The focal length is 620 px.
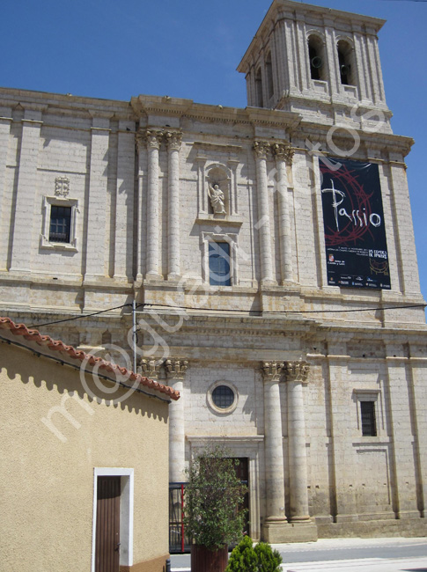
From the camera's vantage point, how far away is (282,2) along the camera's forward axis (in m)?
30.0

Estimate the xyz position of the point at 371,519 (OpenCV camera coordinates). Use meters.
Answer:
(6.02, 8.93, 23.77)

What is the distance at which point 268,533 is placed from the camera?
71.6 ft

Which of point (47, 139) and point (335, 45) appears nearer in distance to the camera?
point (47, 139)

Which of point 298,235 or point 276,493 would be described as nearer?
point 276,493

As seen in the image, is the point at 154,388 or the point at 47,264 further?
the point at 47,264

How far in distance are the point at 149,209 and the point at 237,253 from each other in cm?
398

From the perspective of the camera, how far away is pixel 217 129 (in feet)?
88.7

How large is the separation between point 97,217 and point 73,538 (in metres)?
16.2

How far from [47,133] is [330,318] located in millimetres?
13826

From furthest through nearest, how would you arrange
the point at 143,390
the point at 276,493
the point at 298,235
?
the point at 298,235 → the point at 276,493 → the point at 143,390

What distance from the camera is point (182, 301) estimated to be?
23625mm

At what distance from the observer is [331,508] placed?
77.0ft

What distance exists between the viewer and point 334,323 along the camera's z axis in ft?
83.7

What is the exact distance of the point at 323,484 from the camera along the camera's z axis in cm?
2359

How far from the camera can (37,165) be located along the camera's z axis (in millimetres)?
24719

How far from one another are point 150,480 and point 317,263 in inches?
611

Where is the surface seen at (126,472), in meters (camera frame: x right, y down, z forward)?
(-1.66, 3.56, 11.88)

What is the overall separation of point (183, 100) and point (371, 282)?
11.1 meters

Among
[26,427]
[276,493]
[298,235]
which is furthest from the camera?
[298,235]

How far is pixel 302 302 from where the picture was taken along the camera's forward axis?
25.3m

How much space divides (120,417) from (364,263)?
17642 millimetres

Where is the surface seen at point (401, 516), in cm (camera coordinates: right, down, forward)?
(725, 890, 2405)
